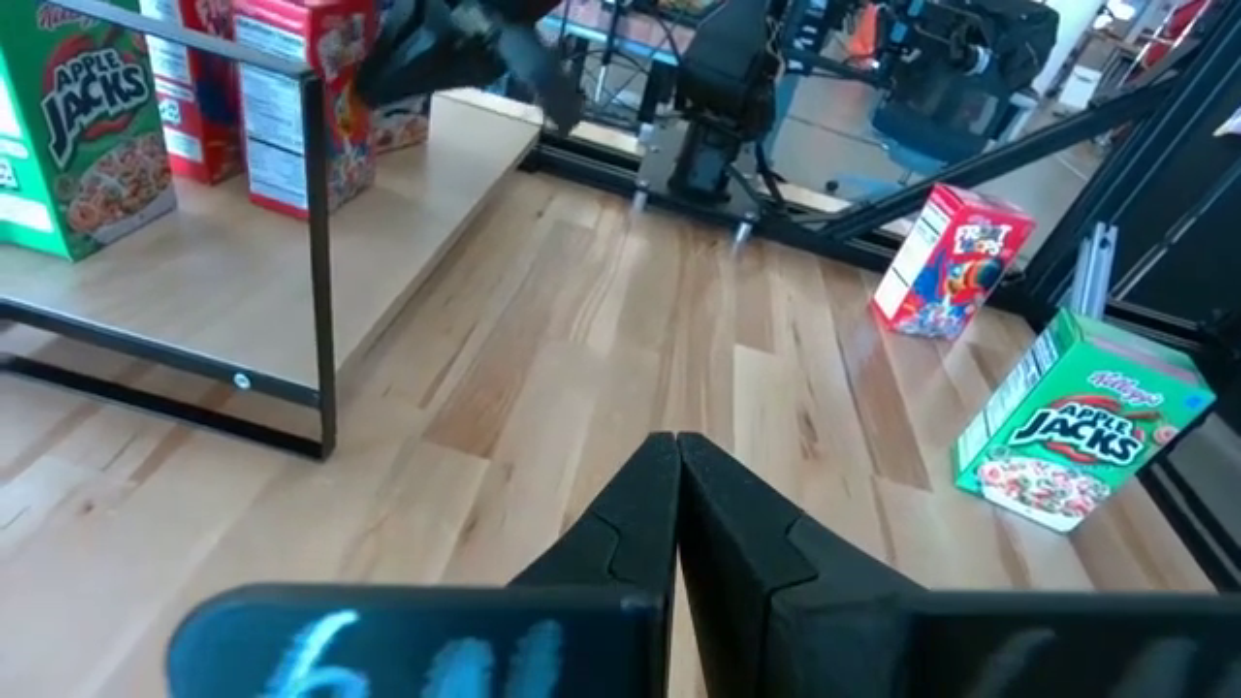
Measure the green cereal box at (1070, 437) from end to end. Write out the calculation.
Physical span: about 12.5 cm
Edges: (1012, 511), (1147, 341)
Apparent span = sqrt((1147 - 1012)^2 + (511 - 341)^2) = 217 px
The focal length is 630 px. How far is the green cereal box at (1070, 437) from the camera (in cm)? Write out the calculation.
Depth = focal length * physical span / apparent span = 630 * 12.5 / 217 = 36.3 cm
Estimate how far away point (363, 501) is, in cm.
28.9
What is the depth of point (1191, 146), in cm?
53.0
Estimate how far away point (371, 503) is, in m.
0.289
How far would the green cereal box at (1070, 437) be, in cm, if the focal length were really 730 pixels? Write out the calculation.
Depth = focal length * physical span / apparent span = 730 * 12.5 / 217 = 42.1 cm
